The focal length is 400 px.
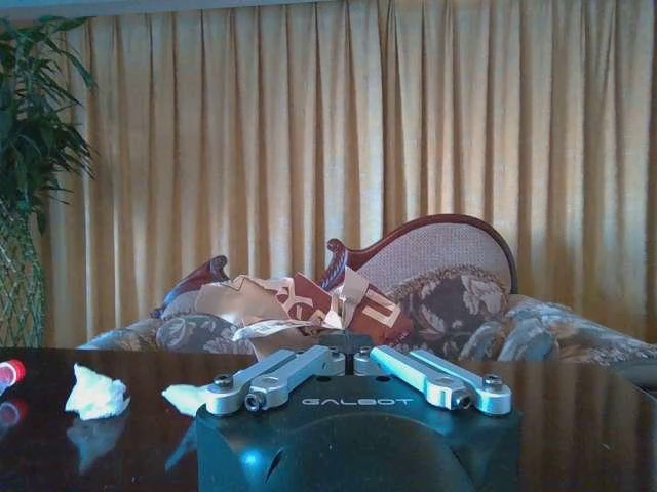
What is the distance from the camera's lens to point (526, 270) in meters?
2.33

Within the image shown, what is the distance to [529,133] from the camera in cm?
229.6

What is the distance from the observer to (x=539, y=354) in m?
0.95

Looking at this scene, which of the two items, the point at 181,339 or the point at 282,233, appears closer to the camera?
the point at 181,339

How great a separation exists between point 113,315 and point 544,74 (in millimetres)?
2981

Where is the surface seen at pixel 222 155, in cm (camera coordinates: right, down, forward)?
(-62.4, -57.0, 244.8)

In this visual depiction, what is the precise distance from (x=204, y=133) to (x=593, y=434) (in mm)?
2441

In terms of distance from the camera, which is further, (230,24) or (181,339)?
(230,24)

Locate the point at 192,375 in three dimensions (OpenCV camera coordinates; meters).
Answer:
(-0.204, 0.197, 0.616)

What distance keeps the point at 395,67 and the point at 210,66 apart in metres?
1.11

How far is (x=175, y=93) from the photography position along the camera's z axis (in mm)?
2461

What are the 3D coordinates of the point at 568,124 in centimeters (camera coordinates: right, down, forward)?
(139.0, -70.9, 227.5)

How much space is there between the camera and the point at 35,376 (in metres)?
0.62

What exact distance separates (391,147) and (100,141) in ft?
5.97

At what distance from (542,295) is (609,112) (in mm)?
1109

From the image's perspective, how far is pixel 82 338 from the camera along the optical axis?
256.2cm

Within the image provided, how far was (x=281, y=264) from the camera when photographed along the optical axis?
243.5 centimetres

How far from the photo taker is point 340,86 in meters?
2.36

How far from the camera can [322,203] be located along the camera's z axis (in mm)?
2405

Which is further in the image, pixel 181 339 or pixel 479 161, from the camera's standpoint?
pixel 479 161

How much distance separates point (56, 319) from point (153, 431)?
2651 mm
